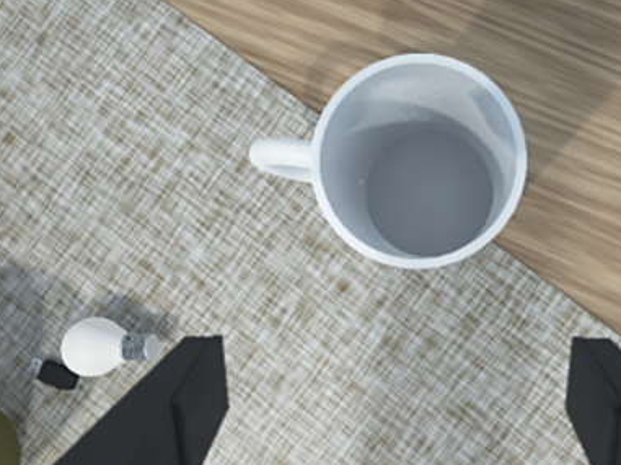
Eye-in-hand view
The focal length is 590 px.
Q: The distance from the gripper fingertips to the bulb at 105,346 is what? A rough figure will do. Answer in a sentence.
A: The bulb at 105,346 sits 23 cm from the gripper's fingertips.
Q: Fingertips to the mug at 411,160, what's the distance? A rough figure will do. Answer in a sentence.
A: From the fingertips, the distance to the mug at 411,160 comes to 20 cm.
Q: What's the remaining forward stroke to the plug at 54,374? A rough figure will do. Answer in a sentence.
A: Looking down the gripper's axis, the fingertips are behind the plug at 54,374 by 17 cm.
Q: Current distance from fingertips to the spot at pixel 199,258? A rough figure will do. Answer in a sentence.
A: From the fingertips, the distance to the spot at pixel 199,258 comes to 23 cm.
Q: To aim at the plug at 54,374, where should the TCP go, across and up or down? A rough figure will do. Answer in a sentence.
A: Relative to where the gripper currently aims, the plug at 54,374 lies 18 cm left and 11 cm down.
